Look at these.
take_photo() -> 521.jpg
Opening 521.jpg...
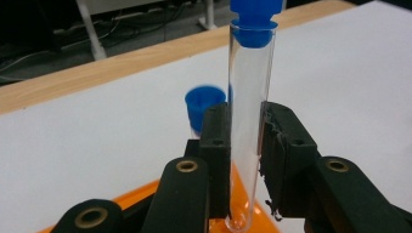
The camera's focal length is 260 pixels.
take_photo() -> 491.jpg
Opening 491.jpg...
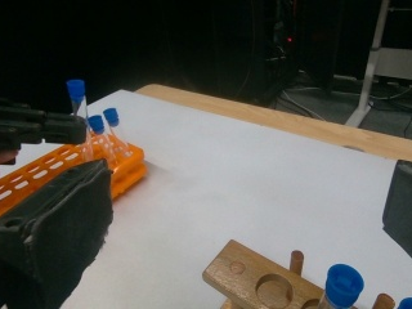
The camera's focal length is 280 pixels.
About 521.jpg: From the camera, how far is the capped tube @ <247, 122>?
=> Around 79 millimeters
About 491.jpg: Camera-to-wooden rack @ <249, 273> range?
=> Around 183 millimeters
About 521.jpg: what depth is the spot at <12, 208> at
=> Around 206 millimeters
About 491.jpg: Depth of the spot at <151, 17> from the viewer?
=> Around 1595 millimeters
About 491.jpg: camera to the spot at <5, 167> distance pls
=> Around 479 millimeters
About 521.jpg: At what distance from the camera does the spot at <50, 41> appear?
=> Around 1413 millimeters
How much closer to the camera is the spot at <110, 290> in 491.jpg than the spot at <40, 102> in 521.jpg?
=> 51 millimeters
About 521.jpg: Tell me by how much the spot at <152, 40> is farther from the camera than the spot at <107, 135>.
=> Around 1494 millimeters
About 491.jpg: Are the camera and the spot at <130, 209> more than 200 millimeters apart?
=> Yes
